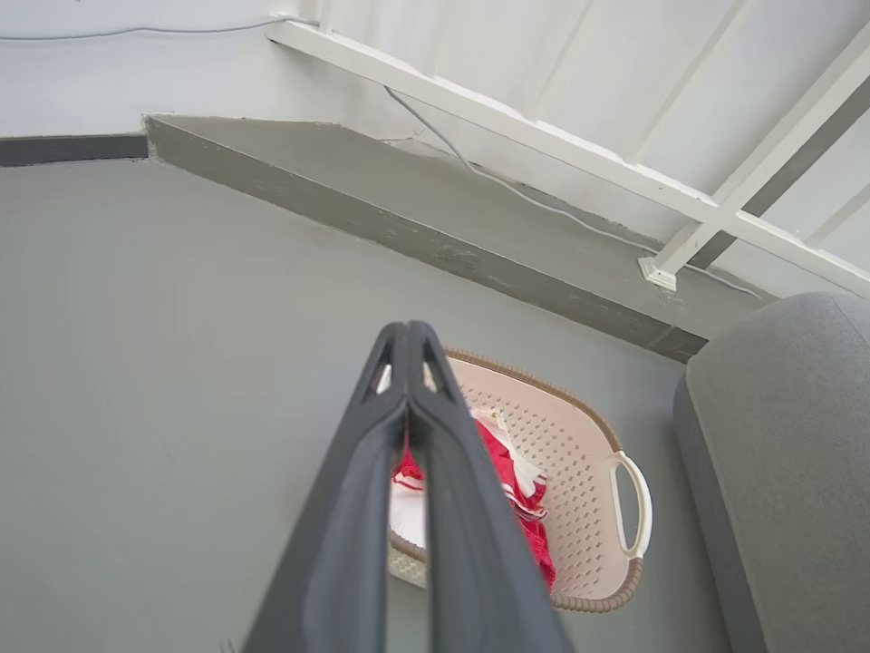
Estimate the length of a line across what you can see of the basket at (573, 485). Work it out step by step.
True size ≈ 23.4 cm
Edge pixels: (526, 375), (624, 602)
Apparent size = √((624 − 526)² + (602 − 375)²) = 247 px
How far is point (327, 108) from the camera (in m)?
0.91
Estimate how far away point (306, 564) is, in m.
0.06
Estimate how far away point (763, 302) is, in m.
1.02
